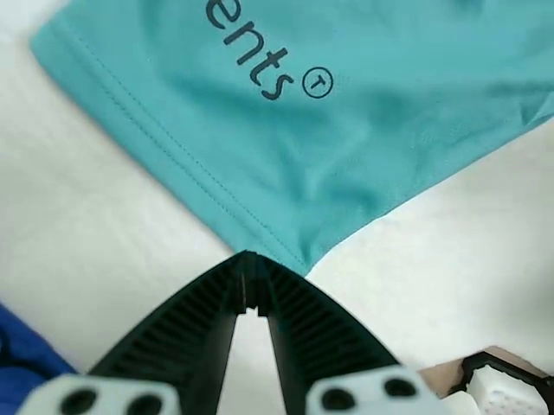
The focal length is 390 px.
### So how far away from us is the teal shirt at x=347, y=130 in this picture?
17.5 cm

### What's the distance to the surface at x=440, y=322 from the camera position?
23.9 cm

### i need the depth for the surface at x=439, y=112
17.2 cm

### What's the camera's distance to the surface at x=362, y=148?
17.9 cm

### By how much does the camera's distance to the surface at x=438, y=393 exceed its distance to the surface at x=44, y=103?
11.3 cm

